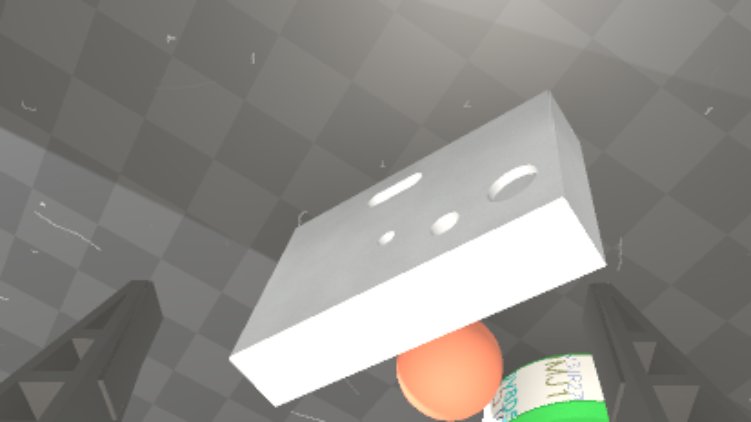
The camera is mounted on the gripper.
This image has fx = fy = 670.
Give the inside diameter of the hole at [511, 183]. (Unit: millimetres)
16 mm
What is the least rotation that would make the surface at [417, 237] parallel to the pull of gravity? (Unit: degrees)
0°
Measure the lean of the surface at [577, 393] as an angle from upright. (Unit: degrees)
2°
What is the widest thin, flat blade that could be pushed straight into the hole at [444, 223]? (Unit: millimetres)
10 mm
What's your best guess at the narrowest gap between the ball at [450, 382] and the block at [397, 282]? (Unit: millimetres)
31 mm
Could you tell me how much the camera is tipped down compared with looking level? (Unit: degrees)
58°
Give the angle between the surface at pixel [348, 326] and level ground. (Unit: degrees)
0°
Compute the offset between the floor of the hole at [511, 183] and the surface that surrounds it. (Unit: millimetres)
3 mm
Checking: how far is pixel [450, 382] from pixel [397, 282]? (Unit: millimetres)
81 mm
